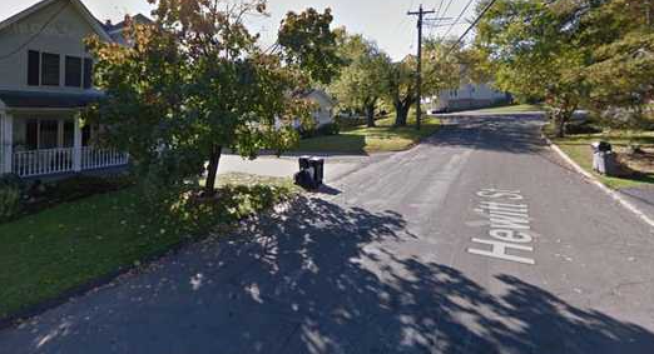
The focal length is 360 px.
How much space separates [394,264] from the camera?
5413mm

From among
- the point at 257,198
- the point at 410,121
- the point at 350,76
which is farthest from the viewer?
the point at 410,121

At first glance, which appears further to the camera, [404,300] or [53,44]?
[53,44]

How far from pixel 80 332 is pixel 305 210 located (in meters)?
5.29

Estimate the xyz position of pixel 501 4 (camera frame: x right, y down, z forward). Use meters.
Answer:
(9.45, -9.36, 19.14)

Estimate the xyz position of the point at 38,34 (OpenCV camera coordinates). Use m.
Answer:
(-9.98, -4.95, 12.37)

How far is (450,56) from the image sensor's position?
3610 cm

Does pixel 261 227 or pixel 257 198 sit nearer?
pixel 261 227

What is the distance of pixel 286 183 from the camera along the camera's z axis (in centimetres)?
1171

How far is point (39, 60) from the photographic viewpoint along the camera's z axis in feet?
41.5

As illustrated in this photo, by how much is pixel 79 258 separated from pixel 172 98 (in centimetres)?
344

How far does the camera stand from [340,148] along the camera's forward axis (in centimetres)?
2082

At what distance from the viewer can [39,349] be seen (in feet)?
11.7

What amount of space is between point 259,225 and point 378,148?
13478mm

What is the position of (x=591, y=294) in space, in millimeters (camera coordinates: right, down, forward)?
(3219, 1426, 4389)

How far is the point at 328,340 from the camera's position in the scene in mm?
3582

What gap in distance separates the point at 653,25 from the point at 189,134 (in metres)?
14.0

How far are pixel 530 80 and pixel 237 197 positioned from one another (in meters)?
20.3

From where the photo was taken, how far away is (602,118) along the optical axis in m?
15.7

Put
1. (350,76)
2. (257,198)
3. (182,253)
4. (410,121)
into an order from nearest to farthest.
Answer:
(182,253) → (257,198) → (350,76) → (410,121)

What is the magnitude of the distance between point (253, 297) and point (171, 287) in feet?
4.04

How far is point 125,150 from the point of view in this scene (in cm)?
766

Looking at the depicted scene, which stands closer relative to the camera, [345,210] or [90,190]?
[345,210]
